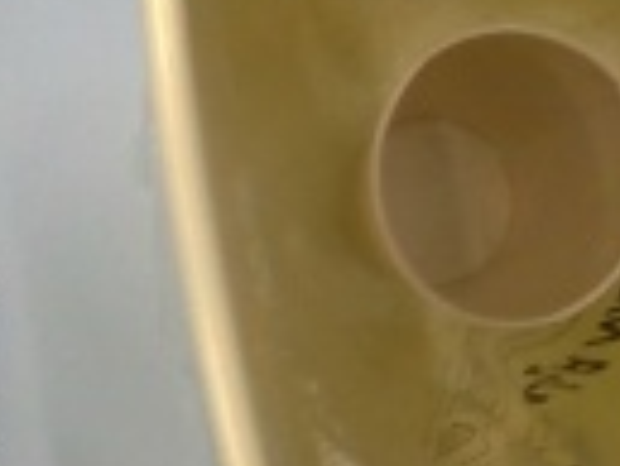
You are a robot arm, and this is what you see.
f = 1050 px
- Tell me the distance from the camera to the tub seen at 242,420. Tell me briefly.
- Estimated at 191 mm.
- Taking depth into account, what's the distance between the tub seen at 242,420 and the surface at 353,88? Tell me briefly.
- About 140 mm, straight-line.
- How far is the surface at 271,415 from where the picture was taken? Tell me briefly.
- The camera is 200 mm from the surface at 271,415.
- Find the difference in distance from the camera, the surface at 353,88 versus the surface at 588,386. Tell me briefly.
- About 42 mm further away.
- how far away is the surface at 583,189 from the camera in this shot
Tell me briefly.
- Depth: 295 mm.
- What's the distance from my viewpoint to the surface at 213,362? Tell me briefly.
- Estimated at 192 mm.
